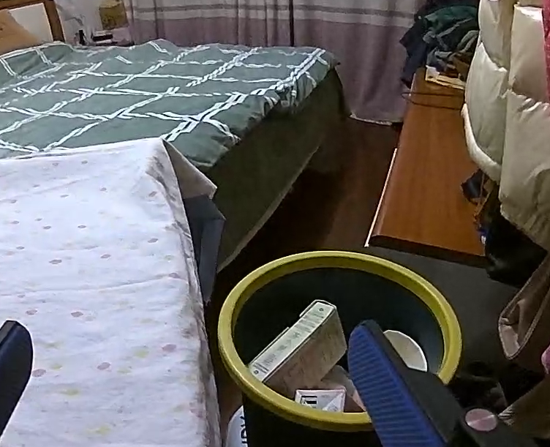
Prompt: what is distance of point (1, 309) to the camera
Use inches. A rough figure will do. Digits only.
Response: 13

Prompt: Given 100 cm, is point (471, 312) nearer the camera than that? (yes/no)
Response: Yes.

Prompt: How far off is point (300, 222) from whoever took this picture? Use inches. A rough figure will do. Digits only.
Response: 79

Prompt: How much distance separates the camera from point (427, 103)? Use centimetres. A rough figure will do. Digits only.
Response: 153

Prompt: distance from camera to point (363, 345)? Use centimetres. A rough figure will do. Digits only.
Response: 12

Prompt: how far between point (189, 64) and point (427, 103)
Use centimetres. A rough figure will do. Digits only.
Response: 112

